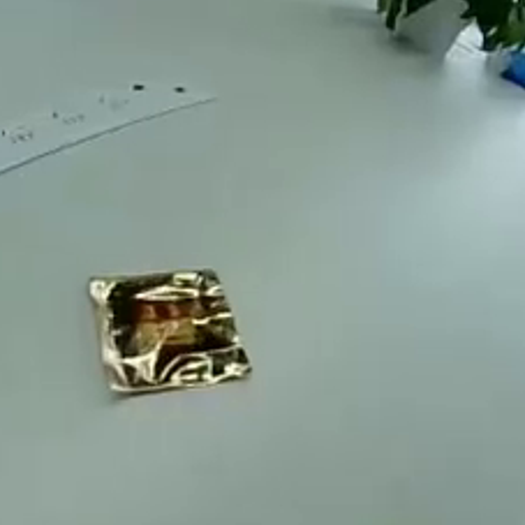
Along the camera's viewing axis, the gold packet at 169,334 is 21.8 cm out.
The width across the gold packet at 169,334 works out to 6.2 cm.
